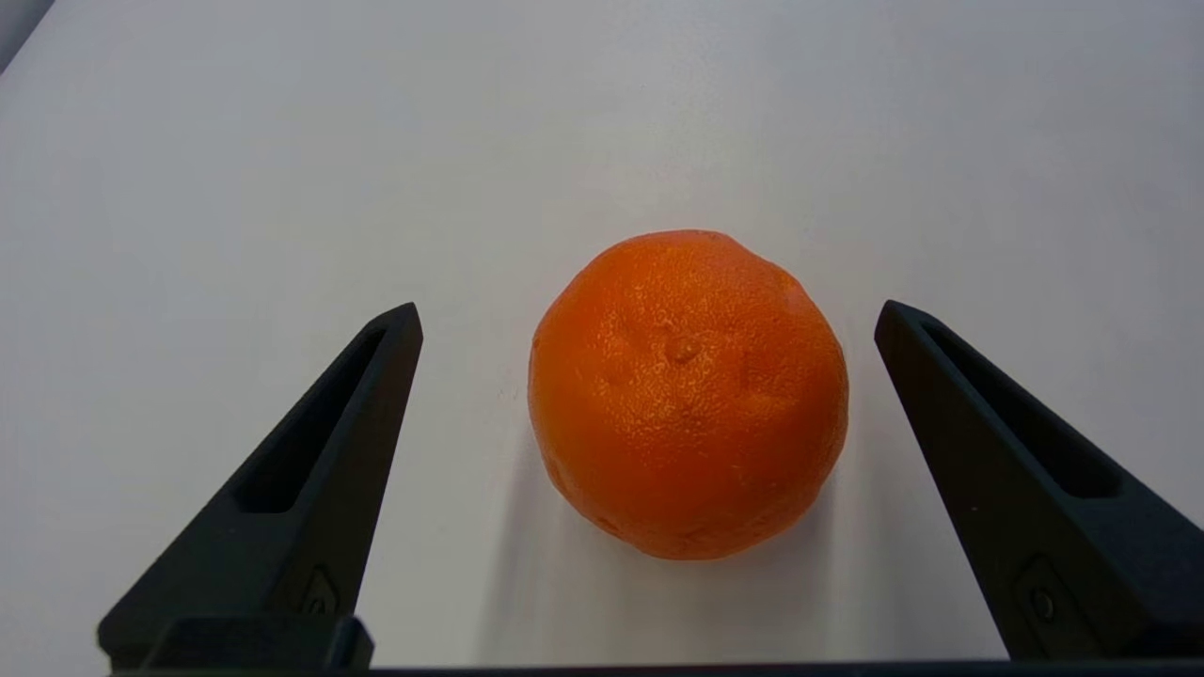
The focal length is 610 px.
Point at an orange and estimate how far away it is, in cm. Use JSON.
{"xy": [687, 395], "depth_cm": 11.2}
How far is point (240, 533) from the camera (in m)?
0.070
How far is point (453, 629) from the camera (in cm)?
17.1
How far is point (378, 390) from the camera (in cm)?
9.6
